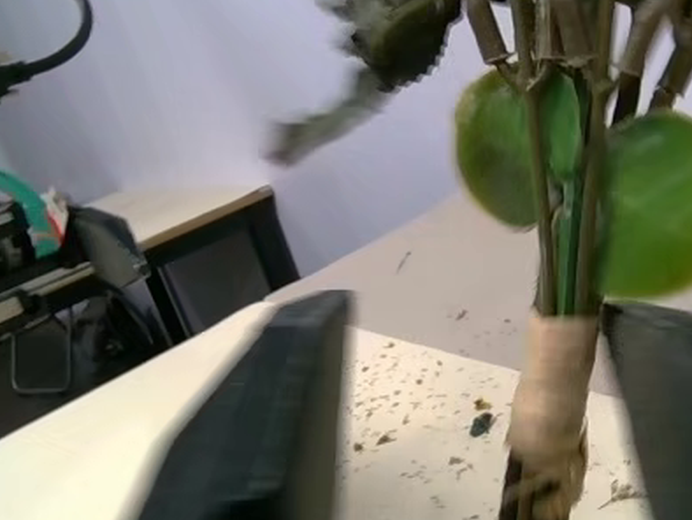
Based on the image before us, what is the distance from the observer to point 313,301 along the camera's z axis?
4.09 inches

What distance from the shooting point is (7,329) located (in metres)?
0.296

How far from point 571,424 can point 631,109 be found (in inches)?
2.00

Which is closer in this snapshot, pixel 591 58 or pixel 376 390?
pixel 591 58

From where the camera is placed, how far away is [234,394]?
74mm

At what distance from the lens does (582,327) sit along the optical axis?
10.6cm

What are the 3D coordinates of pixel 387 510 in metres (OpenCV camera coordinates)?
(0.024, 0.143, 0.401)

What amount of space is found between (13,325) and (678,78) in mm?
270

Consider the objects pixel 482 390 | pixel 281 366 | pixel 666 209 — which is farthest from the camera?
pixel 482 390

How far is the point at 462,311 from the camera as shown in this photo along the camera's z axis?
0.628 meters

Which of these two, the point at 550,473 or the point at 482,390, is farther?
the point at 482,390

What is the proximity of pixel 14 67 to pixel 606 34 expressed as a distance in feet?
0.911

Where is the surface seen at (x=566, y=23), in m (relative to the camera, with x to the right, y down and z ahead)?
(0.033, -0.036, 0.102)

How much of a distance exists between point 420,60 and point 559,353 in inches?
2.24

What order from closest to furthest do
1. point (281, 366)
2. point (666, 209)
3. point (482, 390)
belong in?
point (281, 366) < point (666, 209) < point (482, 390)

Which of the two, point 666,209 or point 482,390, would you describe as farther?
point 482,390

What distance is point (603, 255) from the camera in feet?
0.346

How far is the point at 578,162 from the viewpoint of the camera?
4.06 inches

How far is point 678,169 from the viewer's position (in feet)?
0.329

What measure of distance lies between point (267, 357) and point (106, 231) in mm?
224

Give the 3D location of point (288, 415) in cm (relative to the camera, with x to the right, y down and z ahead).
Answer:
(-0.5, 1.5, 6.9)

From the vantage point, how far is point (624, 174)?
0.102 metres

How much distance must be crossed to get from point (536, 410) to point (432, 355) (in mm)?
463
